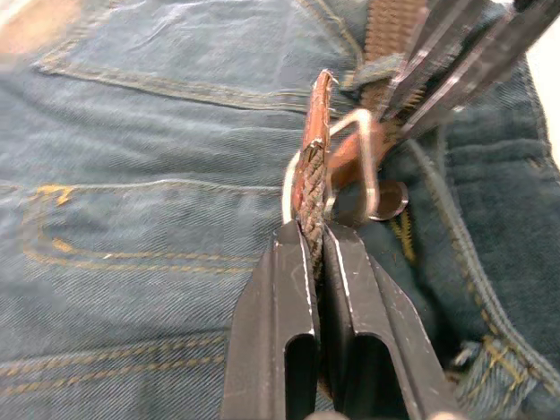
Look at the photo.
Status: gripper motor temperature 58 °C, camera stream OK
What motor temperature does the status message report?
58 °C

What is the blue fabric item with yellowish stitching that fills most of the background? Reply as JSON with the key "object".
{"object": "denim jeans"}

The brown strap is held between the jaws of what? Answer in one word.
Gripper

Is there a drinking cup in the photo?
No, there isn't.

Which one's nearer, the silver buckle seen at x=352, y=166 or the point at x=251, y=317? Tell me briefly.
The point at x=251, y=317.

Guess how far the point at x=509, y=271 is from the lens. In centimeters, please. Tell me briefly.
Roughly 11.7 cm.

